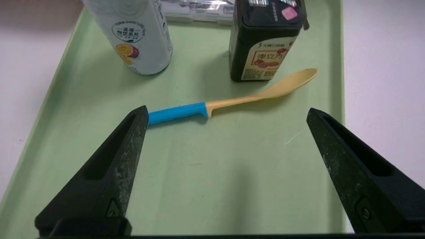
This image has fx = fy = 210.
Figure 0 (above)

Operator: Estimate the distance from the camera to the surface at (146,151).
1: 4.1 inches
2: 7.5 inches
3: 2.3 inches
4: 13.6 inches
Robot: 2
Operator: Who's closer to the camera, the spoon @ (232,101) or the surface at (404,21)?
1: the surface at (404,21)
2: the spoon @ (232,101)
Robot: 2
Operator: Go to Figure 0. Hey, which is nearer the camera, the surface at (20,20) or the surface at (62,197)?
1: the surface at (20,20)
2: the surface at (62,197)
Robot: 2
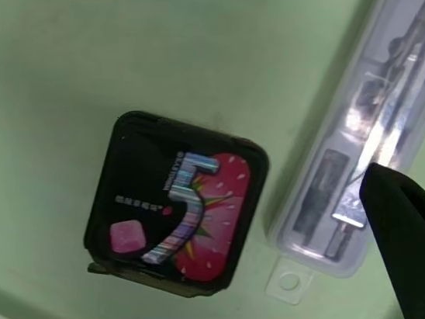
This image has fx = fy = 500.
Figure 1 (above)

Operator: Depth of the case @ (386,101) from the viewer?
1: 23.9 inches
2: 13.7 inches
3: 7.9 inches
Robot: 3
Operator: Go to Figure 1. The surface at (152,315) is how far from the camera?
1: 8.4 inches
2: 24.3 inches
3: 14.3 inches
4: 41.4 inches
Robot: 1
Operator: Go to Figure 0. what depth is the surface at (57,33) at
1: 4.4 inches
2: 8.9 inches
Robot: 2
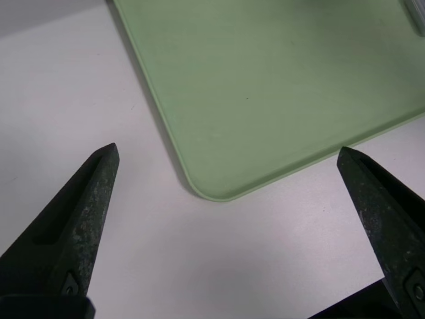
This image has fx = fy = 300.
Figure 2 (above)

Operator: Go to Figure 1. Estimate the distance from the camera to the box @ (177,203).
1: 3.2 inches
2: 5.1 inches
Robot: 2
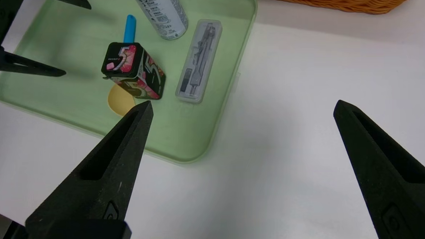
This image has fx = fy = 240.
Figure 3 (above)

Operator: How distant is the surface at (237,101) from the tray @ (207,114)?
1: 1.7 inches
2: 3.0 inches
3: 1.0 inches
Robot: 1
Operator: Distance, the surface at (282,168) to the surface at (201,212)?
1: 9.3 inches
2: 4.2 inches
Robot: 2
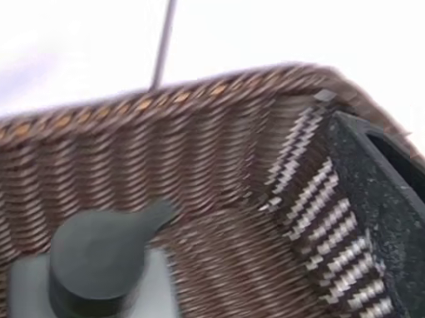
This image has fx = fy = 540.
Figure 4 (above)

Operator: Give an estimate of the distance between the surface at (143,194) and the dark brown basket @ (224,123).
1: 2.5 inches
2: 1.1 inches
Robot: 1
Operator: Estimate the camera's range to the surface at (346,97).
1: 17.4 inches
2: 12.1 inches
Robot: 2
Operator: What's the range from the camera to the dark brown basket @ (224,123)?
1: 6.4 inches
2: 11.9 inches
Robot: 2
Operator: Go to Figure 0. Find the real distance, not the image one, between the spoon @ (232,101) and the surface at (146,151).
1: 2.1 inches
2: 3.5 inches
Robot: 2
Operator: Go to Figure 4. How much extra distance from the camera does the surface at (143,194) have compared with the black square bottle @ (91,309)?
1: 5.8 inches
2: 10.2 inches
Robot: 1
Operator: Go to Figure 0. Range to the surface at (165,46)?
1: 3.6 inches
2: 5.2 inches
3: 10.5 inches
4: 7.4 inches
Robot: 4
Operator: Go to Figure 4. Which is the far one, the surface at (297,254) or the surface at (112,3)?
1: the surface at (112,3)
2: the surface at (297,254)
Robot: 2
